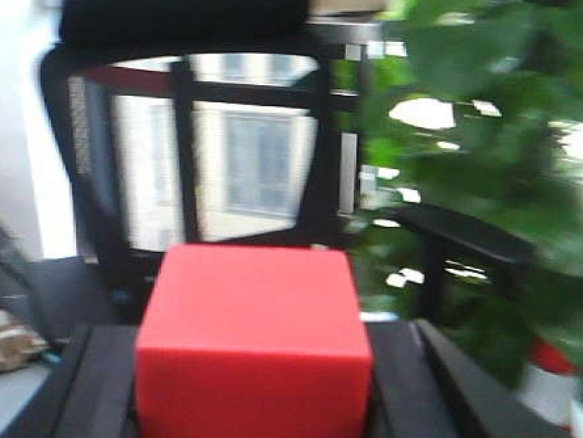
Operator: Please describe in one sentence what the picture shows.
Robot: A bright red block is seen close to the camera between dark gripper fingers, with a blurry black office chair, green leafy plants and a window in the background.
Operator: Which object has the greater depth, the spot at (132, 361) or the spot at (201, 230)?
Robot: the spot at (201, 230)
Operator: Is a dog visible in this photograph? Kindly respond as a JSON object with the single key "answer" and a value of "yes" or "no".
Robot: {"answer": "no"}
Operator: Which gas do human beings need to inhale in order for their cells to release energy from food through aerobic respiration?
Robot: Human beings need to inhale oxygen for aerobic respiration.
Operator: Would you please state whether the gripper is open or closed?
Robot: Closed around an object.
